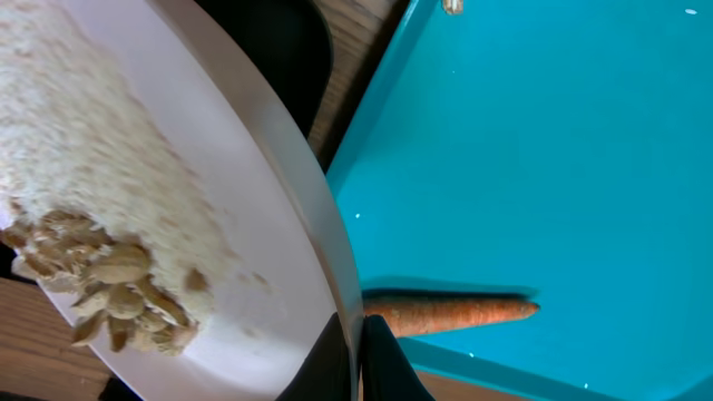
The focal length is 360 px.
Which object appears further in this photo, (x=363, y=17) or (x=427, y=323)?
(x=427, y=323)

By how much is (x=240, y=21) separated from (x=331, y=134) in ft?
0.225

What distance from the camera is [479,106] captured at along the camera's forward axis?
7.46 inches

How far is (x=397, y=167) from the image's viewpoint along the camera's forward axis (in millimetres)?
207

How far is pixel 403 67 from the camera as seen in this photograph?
7.00 inches

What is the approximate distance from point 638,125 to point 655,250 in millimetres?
101

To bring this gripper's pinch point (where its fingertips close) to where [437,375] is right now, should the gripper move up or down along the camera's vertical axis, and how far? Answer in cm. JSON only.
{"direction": "down", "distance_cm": 12.1}

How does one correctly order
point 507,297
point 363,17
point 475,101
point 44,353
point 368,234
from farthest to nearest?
point 44,353, point 507,297, point 368,234, point 475,101, point 363,17

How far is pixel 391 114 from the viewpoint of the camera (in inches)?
7.51

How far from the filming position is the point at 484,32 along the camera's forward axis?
17.1cm

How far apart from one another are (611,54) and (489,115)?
6.3cm

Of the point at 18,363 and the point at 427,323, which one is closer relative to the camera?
the point at 427,323

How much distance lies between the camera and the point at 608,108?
0.630 ft

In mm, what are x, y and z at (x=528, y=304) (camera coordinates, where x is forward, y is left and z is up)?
(255, -121, -73)

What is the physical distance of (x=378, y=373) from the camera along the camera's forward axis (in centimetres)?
6.3

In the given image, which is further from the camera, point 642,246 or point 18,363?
point 18,363

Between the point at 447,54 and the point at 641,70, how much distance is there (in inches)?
3.98

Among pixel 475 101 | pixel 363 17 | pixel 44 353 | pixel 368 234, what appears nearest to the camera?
pixel 363 17

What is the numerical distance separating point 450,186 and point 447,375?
169 millimetres

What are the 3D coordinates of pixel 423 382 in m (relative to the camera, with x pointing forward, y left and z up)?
(0.324, -0.060, -0.163)

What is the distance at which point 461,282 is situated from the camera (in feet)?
0.837

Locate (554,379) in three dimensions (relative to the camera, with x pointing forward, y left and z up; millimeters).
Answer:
(321, -176, -159)

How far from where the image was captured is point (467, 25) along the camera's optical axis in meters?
0.169

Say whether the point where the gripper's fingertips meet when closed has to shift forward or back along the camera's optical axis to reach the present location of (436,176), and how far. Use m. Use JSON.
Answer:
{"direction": "forward", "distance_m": 0.115}

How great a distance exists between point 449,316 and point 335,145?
0.463ft

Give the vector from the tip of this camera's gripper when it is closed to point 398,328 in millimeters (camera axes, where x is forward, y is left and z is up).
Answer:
(147, -28, -51)

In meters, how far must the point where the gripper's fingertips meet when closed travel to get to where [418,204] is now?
0.135
